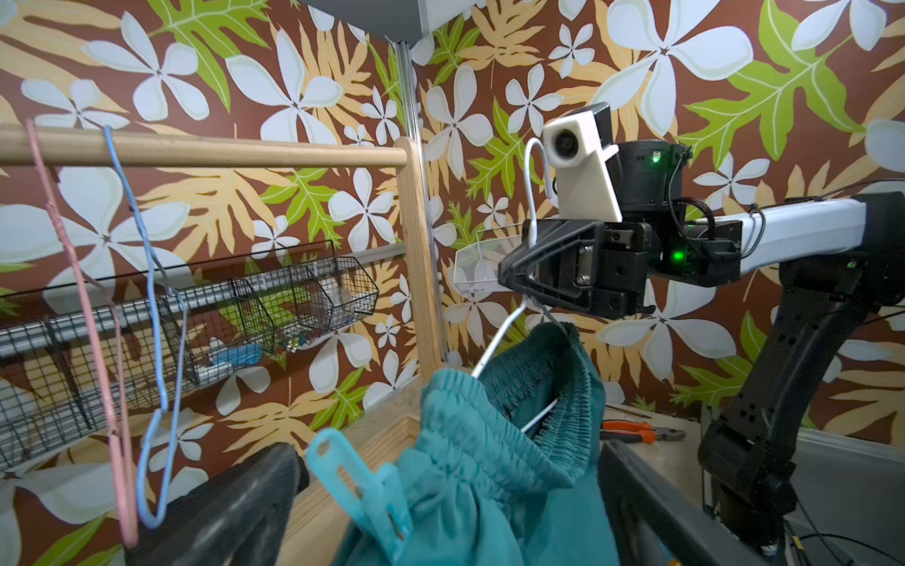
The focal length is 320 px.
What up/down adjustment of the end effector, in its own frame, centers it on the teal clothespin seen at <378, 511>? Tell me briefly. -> Move the gripper 3.6 cm down.
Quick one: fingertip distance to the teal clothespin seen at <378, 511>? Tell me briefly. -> Around 4.5 cm, I'd say.
